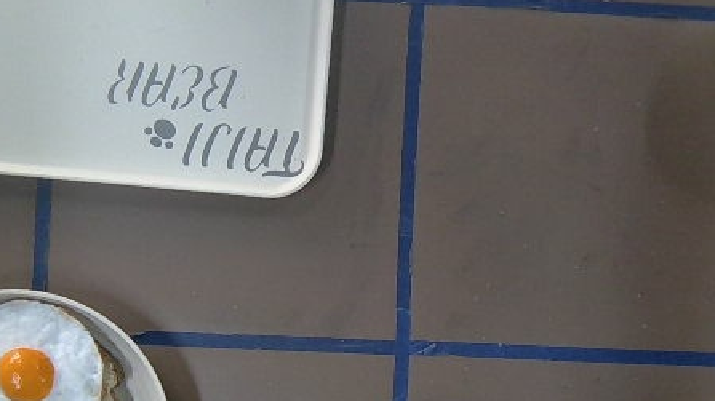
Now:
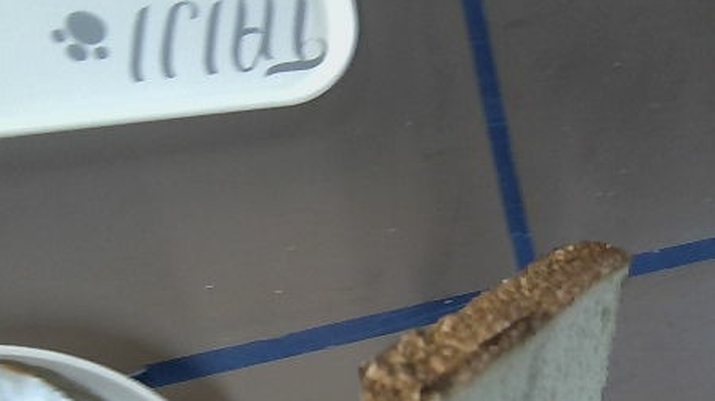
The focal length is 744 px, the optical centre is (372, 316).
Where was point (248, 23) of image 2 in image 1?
[259, 143]
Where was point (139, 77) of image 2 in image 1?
[187, 163]
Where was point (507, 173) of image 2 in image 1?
[404, 268]
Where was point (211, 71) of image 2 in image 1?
[229, 167]
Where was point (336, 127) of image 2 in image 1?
[297, 215]
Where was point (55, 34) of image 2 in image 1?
[146, 129]
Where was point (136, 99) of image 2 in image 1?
[182, 175]
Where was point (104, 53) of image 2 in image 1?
[171, 145]
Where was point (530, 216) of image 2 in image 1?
[413, 300]
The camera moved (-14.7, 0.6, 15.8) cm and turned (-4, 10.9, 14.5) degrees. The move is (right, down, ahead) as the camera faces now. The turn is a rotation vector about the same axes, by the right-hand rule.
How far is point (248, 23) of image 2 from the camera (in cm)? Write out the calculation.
Match in image 1: (259, 143)
Lens distortion: small
Corrected for the turn = (259, 143) rotated by (4, -10.9, -14.5) degrees = (55, 132)
Parallax in x = 55 − 248 = -193 px
Pixels from centre = 55 − 372 = -317 px
Depth = (focal length × move right − pixels from centre × move ahead) ÷ parallax = (744 × (-14.7) − (-317) × 15.8) ÷ (-193) = (-10936.8 − (-5008.6)) ÷ (-193) = -5928.2 ÷ (-193) = 30.7 cm
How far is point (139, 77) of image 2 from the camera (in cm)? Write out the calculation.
Match in image 1: (187, 163)
Lens distortion: small
Corrected for the turn = (187, 163) rotated by (4, -10.9, -14.5) degrees = (-19, 170)
Parallax in x = -19 − 139 = -158 px
Pixels from centre = -19 − 372 = -391 px
Depth = (focal length × move right − pixels from centre × move ahead) ÷ parallax = (744 × (-14.7) − (-391) × 15.8) ÷ (-158) = (-10936.8 − (-6177.8)) ÷ (-158) = -4759 ÷ (-158) = 30.1 cm
